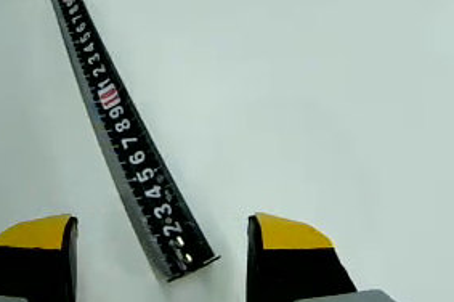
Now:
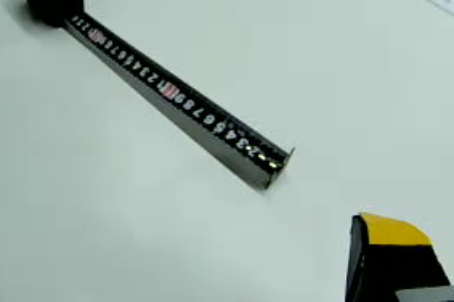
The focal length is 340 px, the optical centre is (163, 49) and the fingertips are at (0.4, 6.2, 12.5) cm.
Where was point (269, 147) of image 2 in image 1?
[194, 232]
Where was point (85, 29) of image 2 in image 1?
out of view
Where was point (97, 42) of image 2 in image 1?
[64, 3]
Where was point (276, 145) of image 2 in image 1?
[204, 235]
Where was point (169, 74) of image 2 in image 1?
[115, 73]
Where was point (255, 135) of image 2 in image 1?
[183, 208]
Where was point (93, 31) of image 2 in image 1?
out of view
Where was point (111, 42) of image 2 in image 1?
[76, 7]
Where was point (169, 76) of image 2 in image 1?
[115, 75]
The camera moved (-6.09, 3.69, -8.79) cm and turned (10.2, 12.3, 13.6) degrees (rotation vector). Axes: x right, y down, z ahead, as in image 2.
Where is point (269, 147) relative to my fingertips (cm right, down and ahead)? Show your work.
In image 1: (194, 232)
Lens distortion: large, but it has little effect on this depth
With the camera's turn undone = (194, 232) rotated by (-10.2, -12.3, -13.6) degrees = (175, 311)
Disparity in y = 311 - 147 = 164 px
Pixels from centre = 311 - 49 = 262 px
Depth = (focal length × move down - pixels from centre × move ahead) / disparity = (340 × 3.69 - 262 × (-8.79)) / 164 = (1254.6 - (-2302.98)) / 164 = 3557.58 / 164 = 21.7 cm
Right of the camera ≈ 7.2 cm
Down from the camera ≈ 6.6 cm
From the fingertips = (right, down, depth) - fingertips = (7.2, 6.6, 21.7) - (0.4, 6.2, 12.5) = (6.8, 0.4, 9.2) cm
Would the fingertips close on that exact spot? no
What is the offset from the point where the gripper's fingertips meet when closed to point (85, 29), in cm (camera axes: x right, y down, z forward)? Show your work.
In image 1: out of view, so can't triangulate
Depth ≈ 31.7 cm
Right of the camera = (x - centre x) × depth / focal length = (85 - 163) × 31.7 / 340 = -7.3 cm
Down from the camera = (y - centre y) × depth / focal length = (29 - 49) × 31.7 / 340 = -1.9 cm
From the fingertips = (right, down, depth) - fingertips = (-7.3, -1.9, 31.7) - (0.4, 6.2, 12.5) = (-7.7, -8.1, 19.2) cm
Would the fingertips close on that exact spot? no
